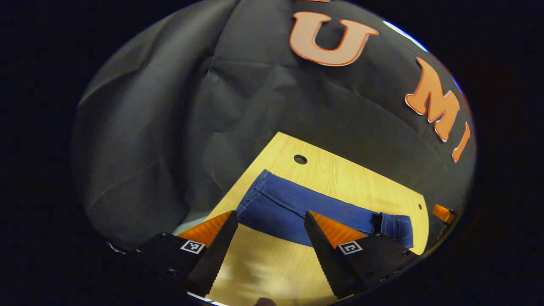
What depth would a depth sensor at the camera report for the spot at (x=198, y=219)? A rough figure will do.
0.71m

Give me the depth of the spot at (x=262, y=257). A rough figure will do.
0.20m

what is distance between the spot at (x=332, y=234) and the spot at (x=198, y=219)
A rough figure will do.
0.91m

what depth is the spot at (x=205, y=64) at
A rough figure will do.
0.34m

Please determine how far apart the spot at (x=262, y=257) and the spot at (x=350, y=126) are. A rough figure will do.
0.51m

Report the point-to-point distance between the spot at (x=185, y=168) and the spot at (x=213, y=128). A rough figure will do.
0.23m

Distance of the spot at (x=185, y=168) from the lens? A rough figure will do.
0.50m

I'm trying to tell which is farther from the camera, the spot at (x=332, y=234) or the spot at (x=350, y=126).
the spot at (x=350, y=126)

